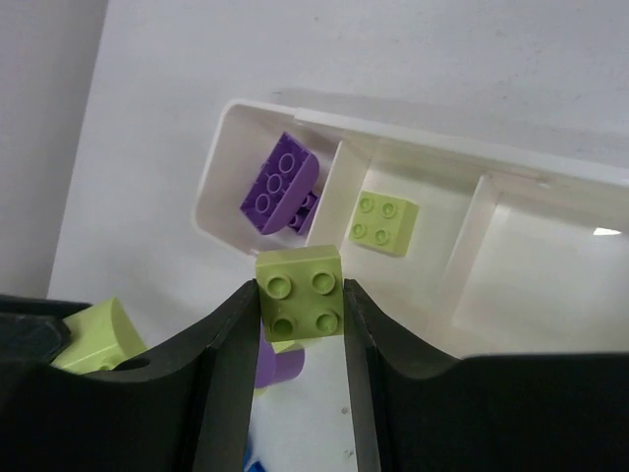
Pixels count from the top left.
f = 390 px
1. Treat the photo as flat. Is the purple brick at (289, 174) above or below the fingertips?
above
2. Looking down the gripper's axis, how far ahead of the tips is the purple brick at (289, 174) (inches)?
4.4 in
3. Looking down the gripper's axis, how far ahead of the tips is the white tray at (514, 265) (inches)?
1.4 in
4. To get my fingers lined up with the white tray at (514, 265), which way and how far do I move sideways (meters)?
right 0.109 m
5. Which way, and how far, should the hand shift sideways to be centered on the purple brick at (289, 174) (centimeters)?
left 1.2 cm
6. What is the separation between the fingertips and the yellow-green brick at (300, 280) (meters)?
0.007 m
